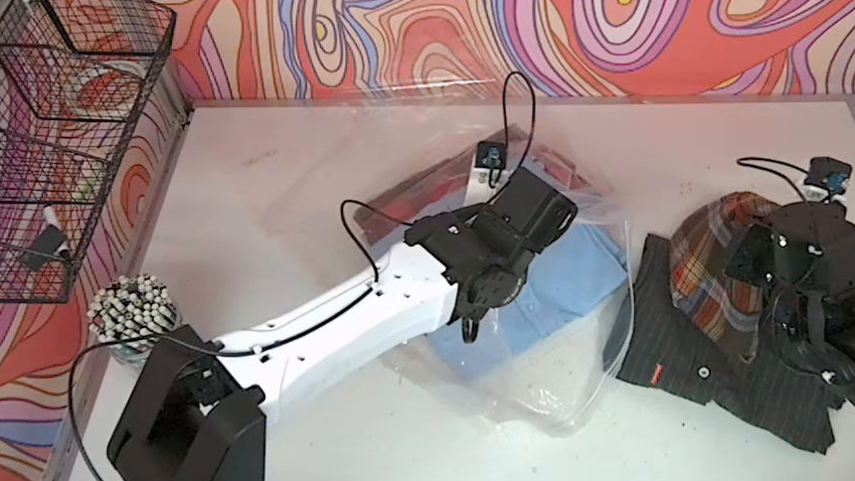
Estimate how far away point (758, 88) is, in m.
1.268
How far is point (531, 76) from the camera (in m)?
1.237
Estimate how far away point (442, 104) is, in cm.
124.8
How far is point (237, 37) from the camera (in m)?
1.165
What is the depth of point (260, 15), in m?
1.136
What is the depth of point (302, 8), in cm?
113.2
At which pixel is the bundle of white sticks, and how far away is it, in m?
(127, 308), 0.774 m
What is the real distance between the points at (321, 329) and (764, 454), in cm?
61.8
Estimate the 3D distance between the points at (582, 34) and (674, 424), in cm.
60.9
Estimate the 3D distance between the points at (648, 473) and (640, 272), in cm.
25.6
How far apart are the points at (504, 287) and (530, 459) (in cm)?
34.4
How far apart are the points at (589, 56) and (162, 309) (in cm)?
75.2
